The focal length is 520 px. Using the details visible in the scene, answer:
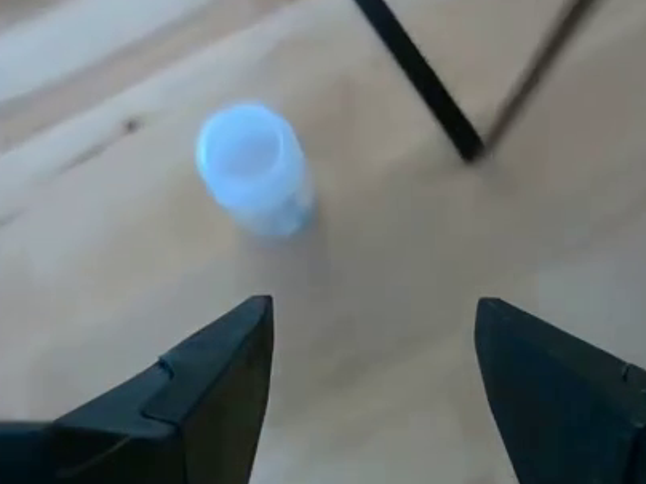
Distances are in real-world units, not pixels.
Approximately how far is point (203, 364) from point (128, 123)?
0.18 metres

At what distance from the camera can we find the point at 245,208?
0.18 meters

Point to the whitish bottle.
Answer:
[251, 170]

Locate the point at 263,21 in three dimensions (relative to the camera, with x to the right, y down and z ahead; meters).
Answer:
(-0.027, -0.100, 0.233)

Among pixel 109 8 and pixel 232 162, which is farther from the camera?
pixel 109 8

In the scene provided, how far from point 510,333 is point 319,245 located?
0.422 feet

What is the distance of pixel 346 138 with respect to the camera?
21.9 centimetres

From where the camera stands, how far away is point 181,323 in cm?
20.9

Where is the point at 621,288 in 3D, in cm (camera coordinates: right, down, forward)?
(11.7, 1.8, 19.9)

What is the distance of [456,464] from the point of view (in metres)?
0.19

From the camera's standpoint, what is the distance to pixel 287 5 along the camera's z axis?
0.766 feet

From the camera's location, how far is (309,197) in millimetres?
206

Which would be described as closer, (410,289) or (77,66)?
(410,289)

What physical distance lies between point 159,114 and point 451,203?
13.2cm

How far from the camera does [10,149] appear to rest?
0.23 m

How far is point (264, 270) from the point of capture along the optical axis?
0.21 metres

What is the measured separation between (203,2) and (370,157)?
0.11 metres
